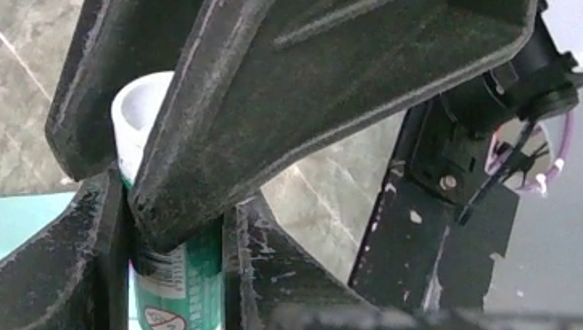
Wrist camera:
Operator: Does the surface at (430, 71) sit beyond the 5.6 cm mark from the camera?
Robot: Yes.
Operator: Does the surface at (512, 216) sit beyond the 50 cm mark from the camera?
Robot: Yes.
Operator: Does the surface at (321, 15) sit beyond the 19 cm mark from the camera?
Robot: No.
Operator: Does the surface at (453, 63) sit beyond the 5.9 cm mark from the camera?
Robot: Yes.
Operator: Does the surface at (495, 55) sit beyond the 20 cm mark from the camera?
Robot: No.
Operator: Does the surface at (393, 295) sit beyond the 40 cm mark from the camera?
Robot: Yes.
